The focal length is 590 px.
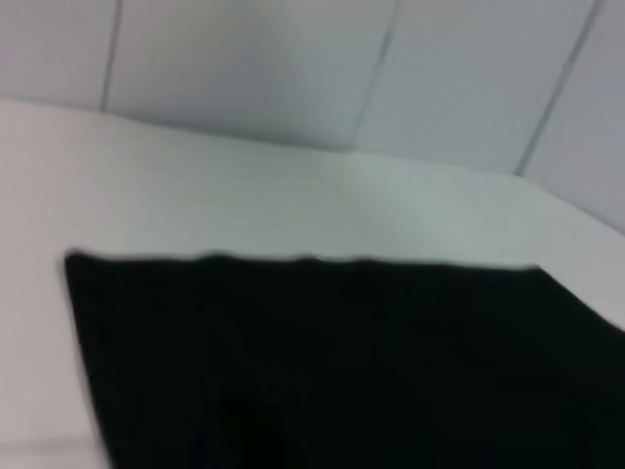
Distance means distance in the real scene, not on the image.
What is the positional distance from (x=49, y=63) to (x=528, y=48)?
0.69 meters

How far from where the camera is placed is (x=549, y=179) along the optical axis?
3.555ft

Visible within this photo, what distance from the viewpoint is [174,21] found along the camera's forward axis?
2.347 ft

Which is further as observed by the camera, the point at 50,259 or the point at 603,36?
the point at 603,36

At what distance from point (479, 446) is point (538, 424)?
0.07 m

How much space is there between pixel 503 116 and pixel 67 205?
28.96 inches

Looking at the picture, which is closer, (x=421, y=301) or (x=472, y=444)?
(x=472, y=444)

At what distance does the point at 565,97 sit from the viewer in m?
1.06

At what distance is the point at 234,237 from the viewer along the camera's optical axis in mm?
551

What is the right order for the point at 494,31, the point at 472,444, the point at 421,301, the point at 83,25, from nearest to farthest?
the point at 472,444 → the point at 421,301 → the point at 83,25 → the point at 494,31

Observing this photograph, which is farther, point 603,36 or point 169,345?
point 603,36

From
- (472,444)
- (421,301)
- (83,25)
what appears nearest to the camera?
(472,444)

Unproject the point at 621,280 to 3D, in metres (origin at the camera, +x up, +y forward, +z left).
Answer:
(-0.054, 0.751, -0.394)

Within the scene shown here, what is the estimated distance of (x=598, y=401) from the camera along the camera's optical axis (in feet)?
1.53

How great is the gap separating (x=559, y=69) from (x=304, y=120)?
44.7 centimetres

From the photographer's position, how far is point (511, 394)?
0.44 m

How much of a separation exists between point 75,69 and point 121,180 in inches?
7.85

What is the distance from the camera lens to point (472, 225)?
2.565ft

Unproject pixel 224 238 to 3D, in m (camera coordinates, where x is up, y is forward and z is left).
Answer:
(-0.001, 0.543, 0.075)

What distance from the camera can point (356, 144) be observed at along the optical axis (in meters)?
0.91

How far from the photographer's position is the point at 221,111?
800 millimetres

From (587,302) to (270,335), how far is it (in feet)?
1.32

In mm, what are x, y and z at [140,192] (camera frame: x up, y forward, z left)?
(43, 584, 162)
